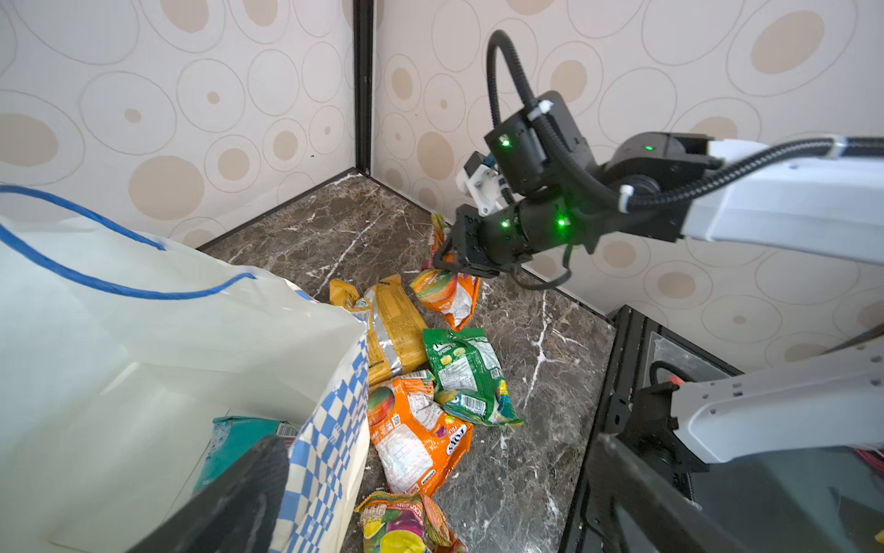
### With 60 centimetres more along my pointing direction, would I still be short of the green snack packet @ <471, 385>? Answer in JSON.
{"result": false}

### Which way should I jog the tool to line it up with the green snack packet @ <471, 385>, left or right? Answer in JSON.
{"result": "right"}

